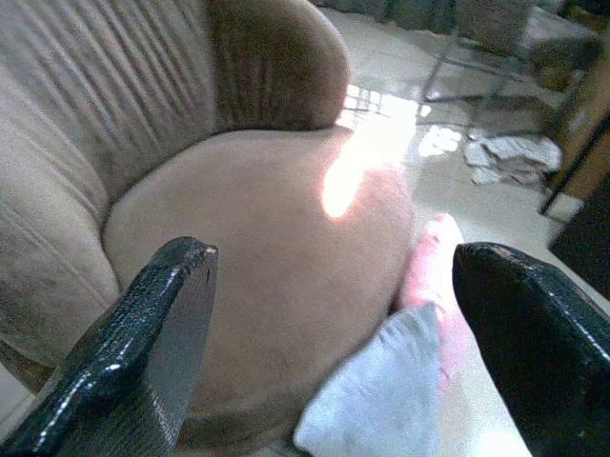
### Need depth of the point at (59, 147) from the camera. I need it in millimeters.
539 millimeters

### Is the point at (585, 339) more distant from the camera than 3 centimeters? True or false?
True

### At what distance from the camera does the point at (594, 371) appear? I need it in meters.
0.060 meters

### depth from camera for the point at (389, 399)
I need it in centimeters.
45.5 centimeters

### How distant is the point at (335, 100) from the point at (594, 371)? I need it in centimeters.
86.0 centimeters

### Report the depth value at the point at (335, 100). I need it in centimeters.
86.3 centimeters

